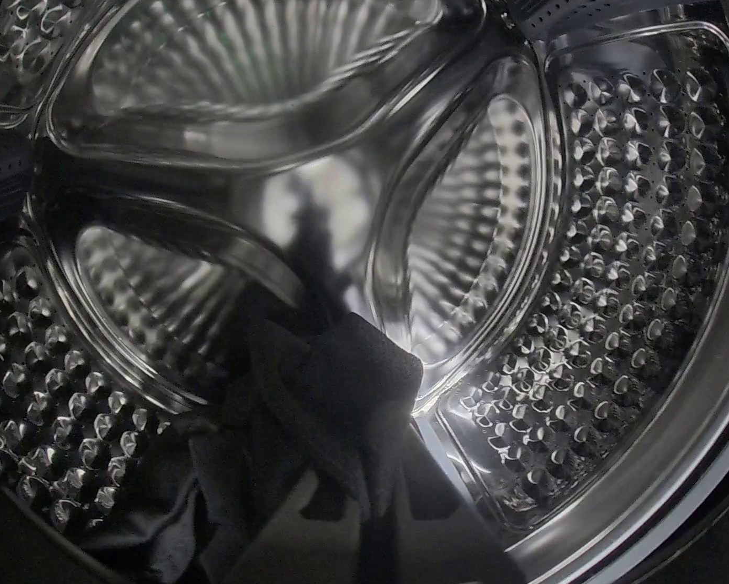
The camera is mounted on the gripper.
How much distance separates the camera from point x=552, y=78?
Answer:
Depth: 0.179 m.
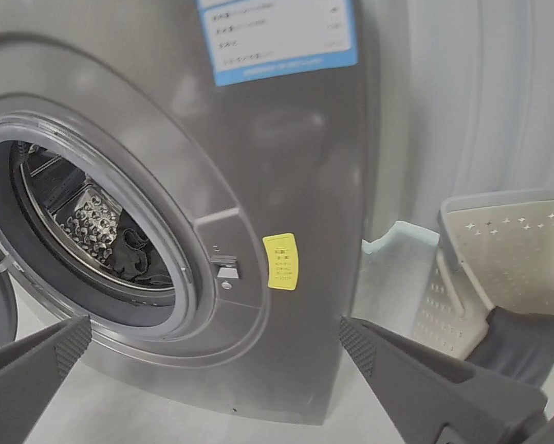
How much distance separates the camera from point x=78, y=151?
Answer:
Depth: 0.152 m.
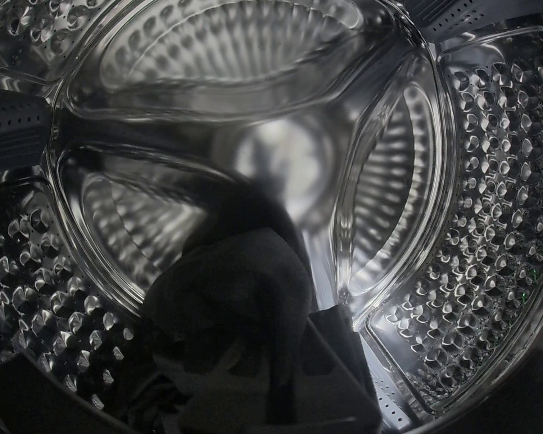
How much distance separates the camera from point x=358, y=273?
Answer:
Depth: 0.231 m.
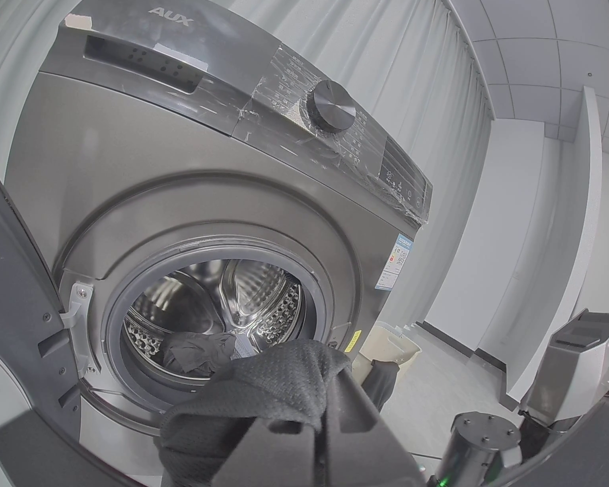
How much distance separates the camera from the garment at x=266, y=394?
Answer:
Depth: 0.065 m.
